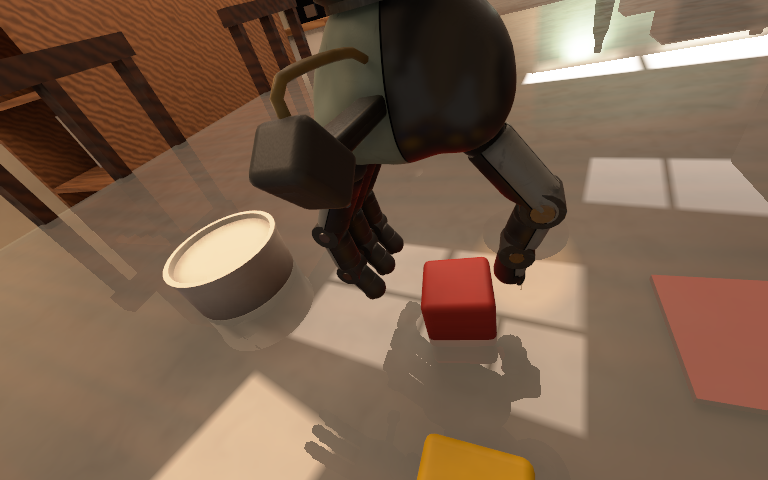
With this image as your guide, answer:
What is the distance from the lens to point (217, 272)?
27.9 cm

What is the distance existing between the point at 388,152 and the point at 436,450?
134 mm

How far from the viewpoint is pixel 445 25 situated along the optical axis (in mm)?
108

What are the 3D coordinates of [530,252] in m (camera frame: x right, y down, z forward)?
(0.081, 0.007, 0.173)

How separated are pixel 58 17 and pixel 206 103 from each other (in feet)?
2.21

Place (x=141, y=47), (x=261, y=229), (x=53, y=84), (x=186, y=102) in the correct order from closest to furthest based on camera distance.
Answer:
(x=261, y=229), (x=53, y=84), (x=141, y=47), (x=186, y=102)

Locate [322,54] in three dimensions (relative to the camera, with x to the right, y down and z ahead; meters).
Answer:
(-0.017, -0.053, 0.089)

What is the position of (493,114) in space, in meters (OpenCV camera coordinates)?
(0.042, -0.048, 0.120)

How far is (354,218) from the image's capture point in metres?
0.20

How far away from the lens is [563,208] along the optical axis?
0.15m

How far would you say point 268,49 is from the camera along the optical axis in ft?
7.75

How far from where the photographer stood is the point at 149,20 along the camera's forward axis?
1607 millimetres

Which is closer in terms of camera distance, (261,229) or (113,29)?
(261,229)

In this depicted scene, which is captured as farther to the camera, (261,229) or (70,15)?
(70,15)

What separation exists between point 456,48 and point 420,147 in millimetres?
36

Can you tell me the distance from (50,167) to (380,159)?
107.19 inches

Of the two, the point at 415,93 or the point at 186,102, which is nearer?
the point at 415,93

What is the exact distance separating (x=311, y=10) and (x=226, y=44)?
101.7 centimetres

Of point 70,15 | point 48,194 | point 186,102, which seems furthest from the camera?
point 48,194

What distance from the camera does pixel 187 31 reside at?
5.872 feet

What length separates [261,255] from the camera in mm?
281

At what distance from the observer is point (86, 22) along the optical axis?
1376mm

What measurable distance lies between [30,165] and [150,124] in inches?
35.12
